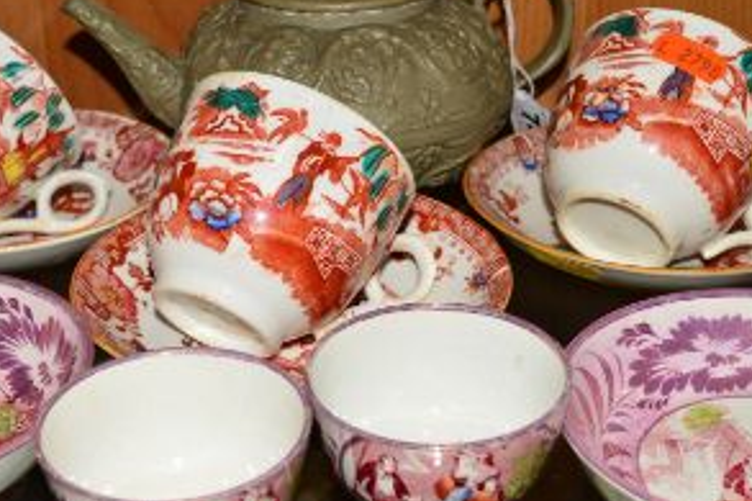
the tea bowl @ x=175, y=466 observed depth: 66.2 centimetres.
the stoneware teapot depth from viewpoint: 73.4 centimetres.
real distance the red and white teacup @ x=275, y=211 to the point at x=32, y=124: 14.6 centimetres.
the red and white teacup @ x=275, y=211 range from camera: 66.1 centimetres.
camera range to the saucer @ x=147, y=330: 72.5 centimetres.
